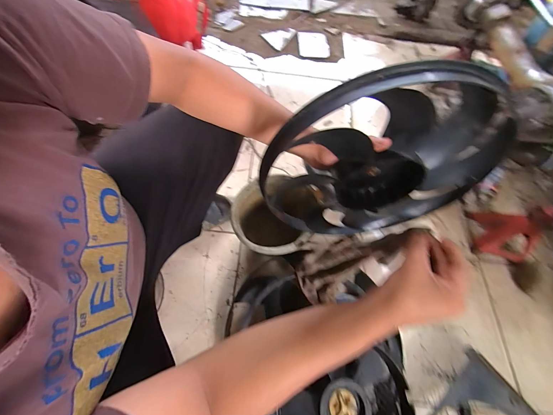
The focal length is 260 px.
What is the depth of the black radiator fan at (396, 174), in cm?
41.5
